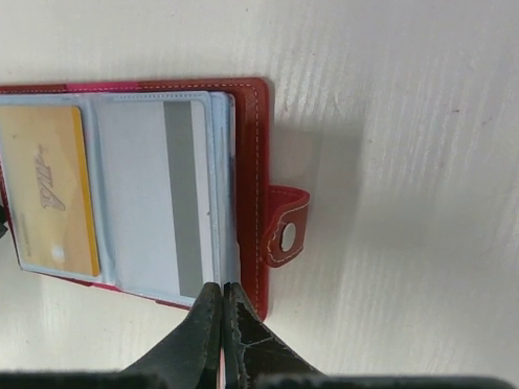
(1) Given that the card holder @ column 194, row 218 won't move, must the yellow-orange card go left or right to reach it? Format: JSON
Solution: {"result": "right"}
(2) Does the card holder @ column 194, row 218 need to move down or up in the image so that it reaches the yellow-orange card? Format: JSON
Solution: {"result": "up"}
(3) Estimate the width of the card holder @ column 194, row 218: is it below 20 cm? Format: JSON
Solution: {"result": true}
